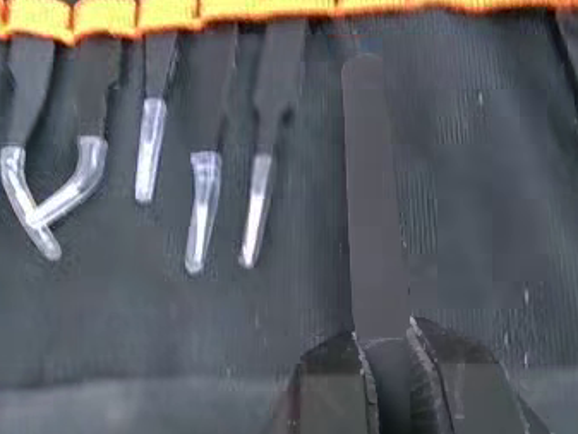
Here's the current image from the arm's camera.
Between point (477, 146) and the slim black tweezer located at (366, 198), the one closer to the camera is the slim black tweezer located at (366, 198).
The z-distance from the camera to point (573, 144) is 139 millimetres.
From the lens, point (127, 114) is about 151 millimetres away.
Point (100, 292) appears at a camera distance of 132 millimetres.
Point (443, 175) appears at a camera distance of 137 millimetres.
Seen from the camera, point (472, 108) lies at a depth of 144 millimetres.
